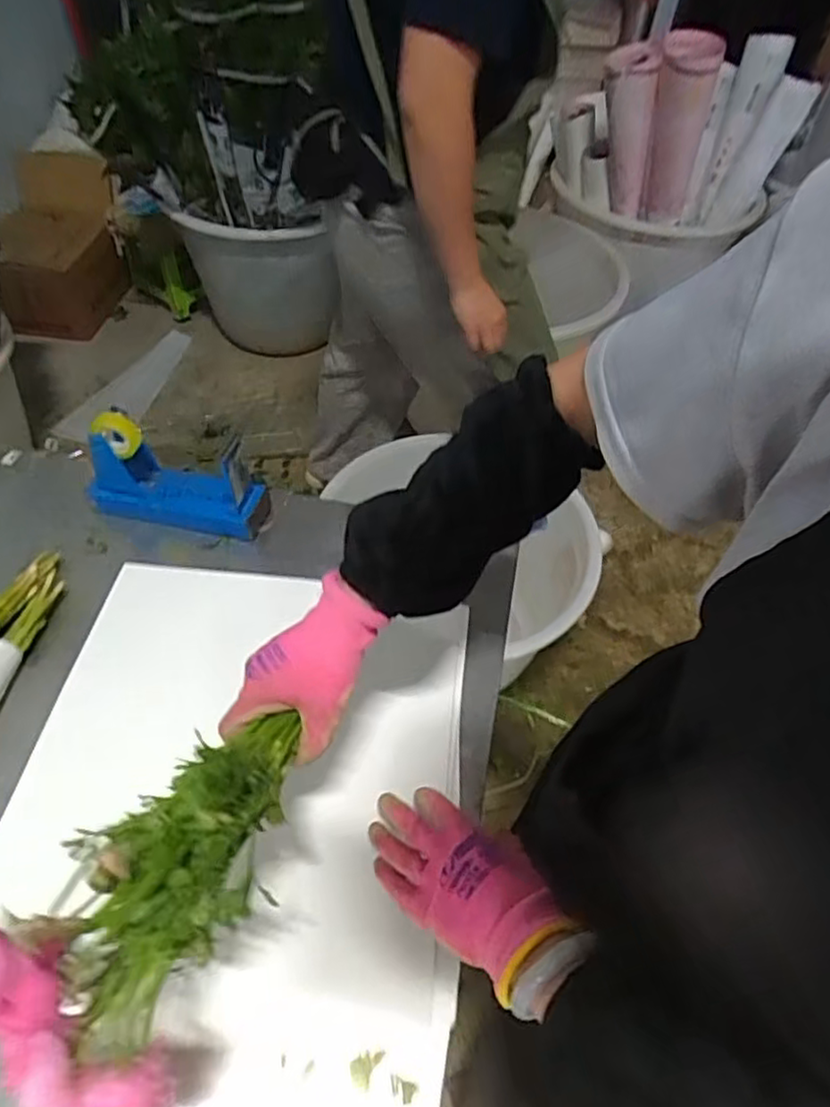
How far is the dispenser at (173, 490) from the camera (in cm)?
75.5
